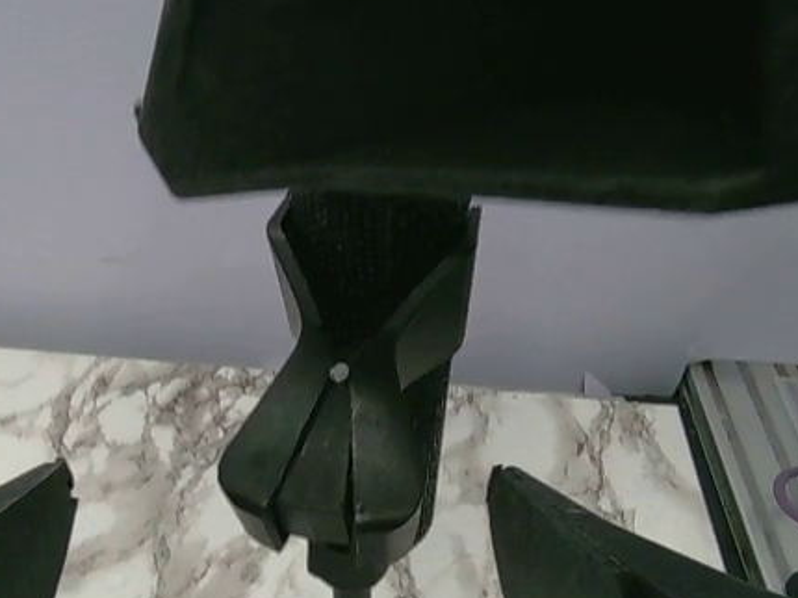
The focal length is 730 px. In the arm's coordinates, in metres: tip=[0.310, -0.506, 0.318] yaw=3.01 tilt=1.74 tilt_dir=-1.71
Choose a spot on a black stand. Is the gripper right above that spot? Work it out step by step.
Black stand: pixel (331, 461)
Going straight down, the gripper lands at: (278, 486)
Error right in the picture ≈ 0.011 m
Error up in the picture ≈ -0.006 m (measured in the arm's xy plane; from this camera angle, the point appears above the landing spot)
Picture right, in the arm's axes = (cos(yaw), sin(yaw)) = (cos(3.01), sin(3.01)) = (-0.991, 0.131)
Picture up, in the arm's axes = (-sin(yaw), cos(yaw)) = (-0.131, -0.991)
Move = error right × picture right + error up × picture up = 0.011 × (-0.991, 0.131) + (-0.006) × (-0.131, -0.991) = (-0.010, 0.007) m
New position = tip + move = (0.310, -0.506) + (-0.010, 0.007) = (0.300, -0.499) m
Length of the move = √((-0.010)² + 0.007²) = 0.012 m
Lined up (within 0.02 m)? 0.012 < 0.02, so yes
